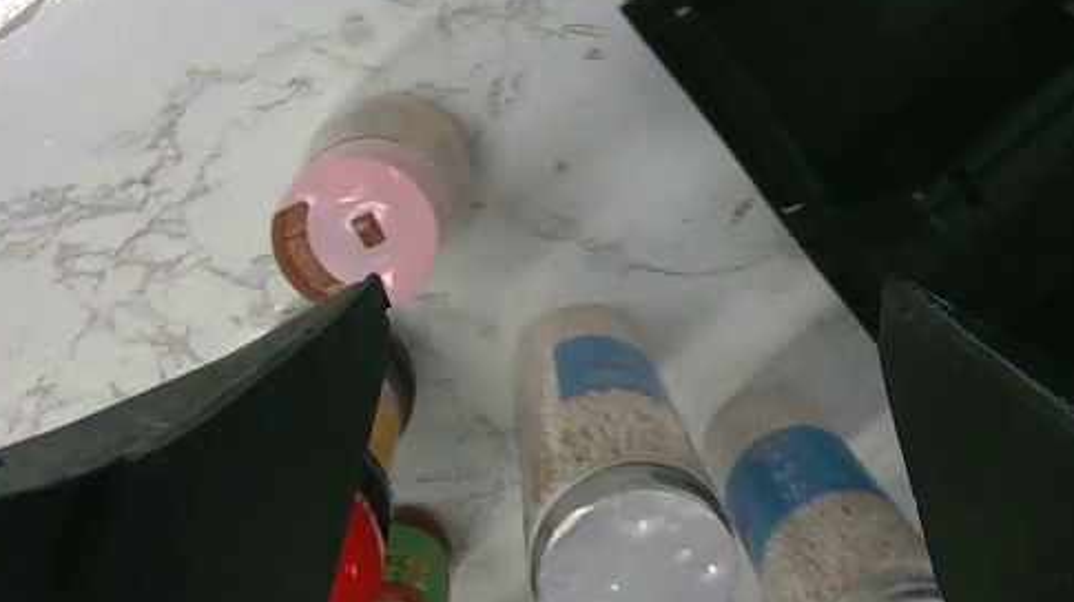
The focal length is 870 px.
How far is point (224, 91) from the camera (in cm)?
33.2
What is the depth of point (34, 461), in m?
0.08
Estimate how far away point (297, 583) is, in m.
0.11
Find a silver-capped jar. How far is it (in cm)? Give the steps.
Pixel: (630, 538)
Edges: (526, 507), (700, 464)
Size in pixels = √((700 - 526)² + (507 - 464)²) = 179 px
Physical size ≈ 5.2 cm
Depth = focal length · physical size / size in pixels = 870 · 5.2 / 179 = 25.3 cm
